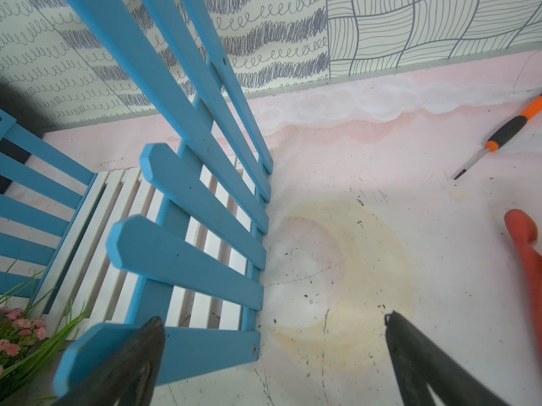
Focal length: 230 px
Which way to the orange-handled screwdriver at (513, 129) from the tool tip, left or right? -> I'd say right.
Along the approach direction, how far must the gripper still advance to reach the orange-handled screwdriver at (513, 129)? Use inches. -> About 6.7 inches.
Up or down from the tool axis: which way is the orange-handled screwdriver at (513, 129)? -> It's up.
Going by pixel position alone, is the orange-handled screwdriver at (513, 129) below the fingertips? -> No.
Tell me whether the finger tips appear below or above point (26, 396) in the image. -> The finger tips appear above point (26, 396) in the image.
